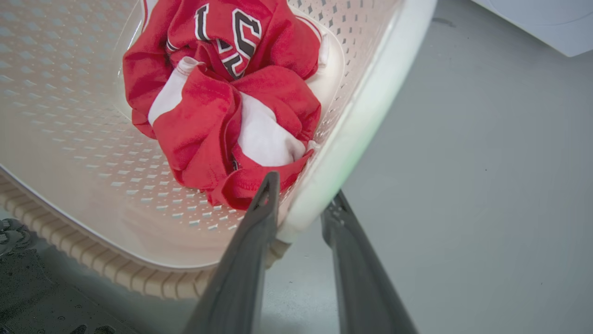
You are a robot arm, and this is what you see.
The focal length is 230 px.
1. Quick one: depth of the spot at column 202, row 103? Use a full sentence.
The spot at column 202, row 103 has a depth from the camera of 0.16 metres.
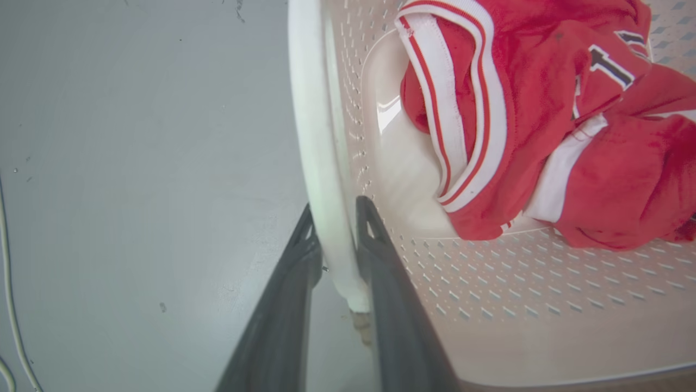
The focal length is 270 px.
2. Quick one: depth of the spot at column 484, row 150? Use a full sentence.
The spot at column 484, row 150 has a depth from the camera of 0.20 metres.
